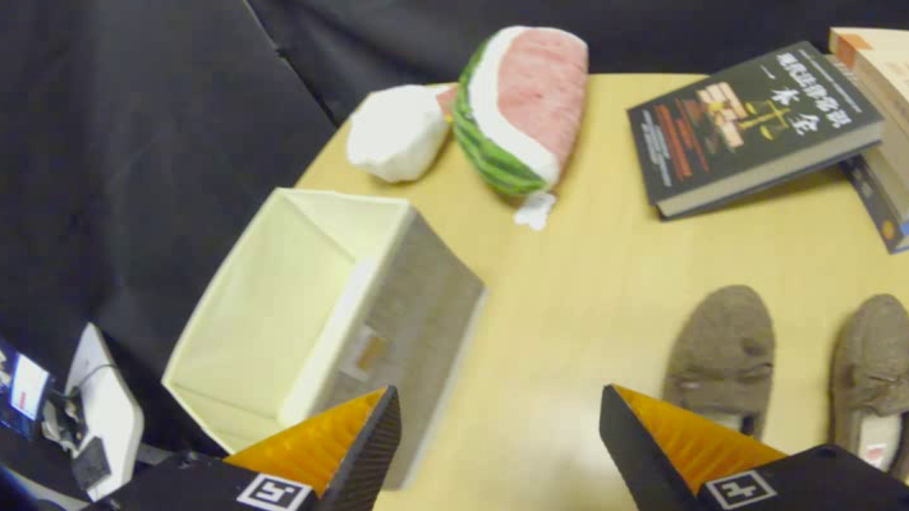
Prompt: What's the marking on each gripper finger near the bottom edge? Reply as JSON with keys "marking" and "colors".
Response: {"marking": "square fiducial-style tag", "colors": ["black", "white"]}

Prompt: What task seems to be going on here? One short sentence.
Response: Possibly tidying or sorting items on the table, but the gripper is open and empty, so the exact task isn't clear.

Prompt: is the watermelon-slice plush located at (518, 109) thinner than 300 mm across
(yes/no)
Response: yes

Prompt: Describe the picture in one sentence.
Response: A gripper with orange pads looks down at a light wood surface holding an open pale bin, a watermelon-slice plush, a white bundle, some books and a pair of brown shoes.

